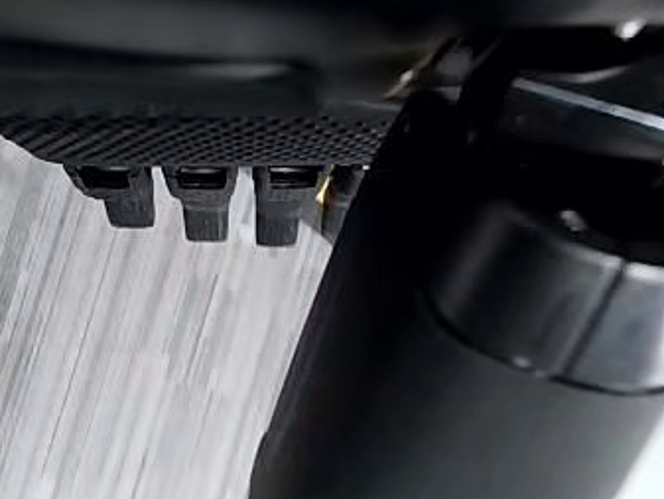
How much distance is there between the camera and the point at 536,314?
5.5 cm

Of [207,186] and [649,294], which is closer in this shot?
[649,294]

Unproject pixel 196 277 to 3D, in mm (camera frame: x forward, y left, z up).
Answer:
(1059, 246, -52)

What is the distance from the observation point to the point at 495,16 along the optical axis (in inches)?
2.01

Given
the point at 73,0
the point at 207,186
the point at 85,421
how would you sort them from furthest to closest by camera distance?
1. the point at 85,421
2. the point at 207,186
3. the point at 73,0

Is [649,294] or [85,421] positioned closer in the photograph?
[649,294]

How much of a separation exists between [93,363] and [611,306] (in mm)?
932

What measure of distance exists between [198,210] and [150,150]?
7.4 centimetres

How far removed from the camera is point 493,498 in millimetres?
62

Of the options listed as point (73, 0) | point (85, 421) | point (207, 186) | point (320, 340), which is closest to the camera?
point (73, 0)

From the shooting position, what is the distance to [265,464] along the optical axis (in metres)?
0.078

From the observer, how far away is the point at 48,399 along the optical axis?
32.32 inches

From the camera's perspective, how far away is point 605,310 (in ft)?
0.178

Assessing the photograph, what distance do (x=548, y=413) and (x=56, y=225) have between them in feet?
2.727

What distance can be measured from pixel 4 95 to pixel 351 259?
42 millimetres

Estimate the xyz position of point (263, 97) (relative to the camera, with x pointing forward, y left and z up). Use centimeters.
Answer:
(6.2, 0.7, 1.5)

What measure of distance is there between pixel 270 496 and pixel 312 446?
13 mm

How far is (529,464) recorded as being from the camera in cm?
6.1

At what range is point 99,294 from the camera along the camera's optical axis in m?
0.873

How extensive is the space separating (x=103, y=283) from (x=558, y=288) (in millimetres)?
903

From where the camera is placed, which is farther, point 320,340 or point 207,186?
point 207,186

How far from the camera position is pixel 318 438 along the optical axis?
0.067 metres

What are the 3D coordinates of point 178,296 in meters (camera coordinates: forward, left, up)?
(1.029, 0.272, -0.085)
